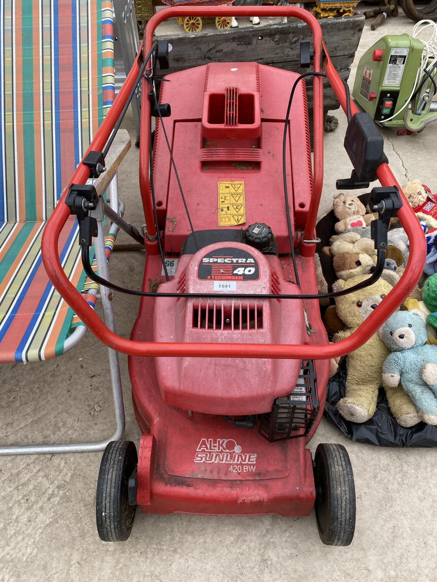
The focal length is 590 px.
Quick one: is the engine cover under 700 mm wide? Write 1 for yes and 0 for no.
1
Report the depth value at the brown teddy bear at [367, 358]. A rough figure will do.
1428 mm
The red lawn mower at [230, 287] from the engine cover at [228, 329], distance? A rough figure will do.
78 mm
